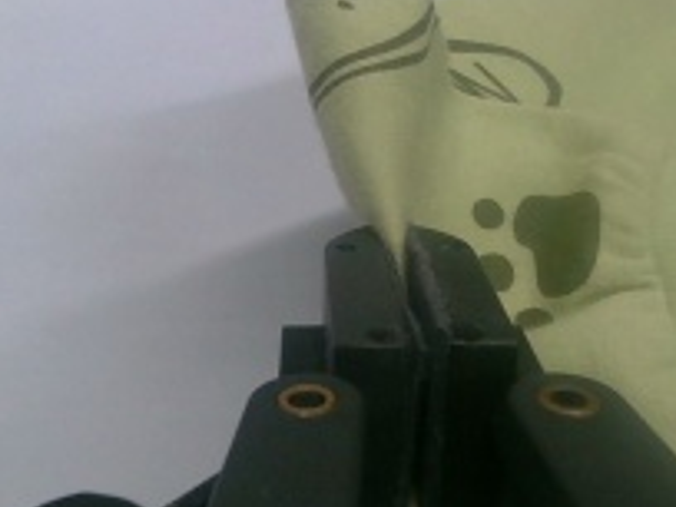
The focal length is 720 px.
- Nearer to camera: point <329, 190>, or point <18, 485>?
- Point <18, 485>.
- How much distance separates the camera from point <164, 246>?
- 17.4 centimeters.
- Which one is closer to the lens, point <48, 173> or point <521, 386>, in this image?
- Point <521, 386>.
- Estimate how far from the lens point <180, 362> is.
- 15.8 centimeters.
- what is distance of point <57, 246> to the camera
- 16.9 centimeters.
